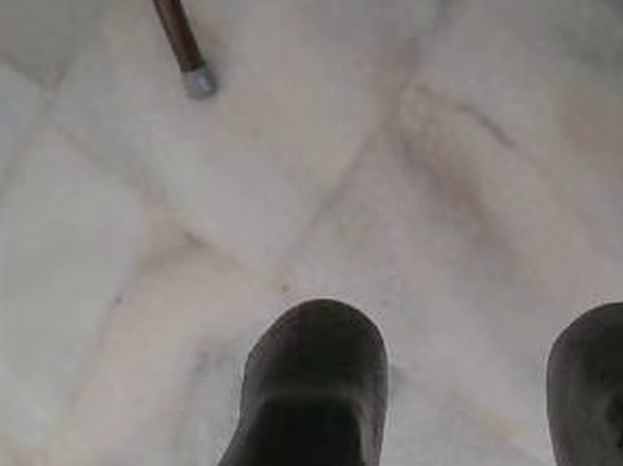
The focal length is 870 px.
Input: Is the floor at (528, 119) less than 1.6 meters from the camera? Answer yes or no.
Output: yes
Input: Which of the point at (471, 441) or the point at (117, 162) is the shorter distance from the camera?
Output: the point at (471, 441)
Input: Please report the distance between the lens and the point at (18, 409). Answer in m. A rough figure will do.
Output: 0.78 meters
Input: How far off is the point at (248, 280) from the floor at (528, 119)? Answer in m. A rough figure will do.
Output: 0.25 meters
Input: what is distance between the point at (147, 130) and the point at (117, 162)
Answer in m. A rough figure will do.
Output: 0.04 meters
Input: Length of the straight line joining the point at (189, 210) and the point at (471, 441)? Answer in m. A rough figure will do.
Output: 0.30 meters
Input: Guess how far the point at (147, 130) is from the lens. Answer in m. A rough figure will do.
Output: 0.77 meters
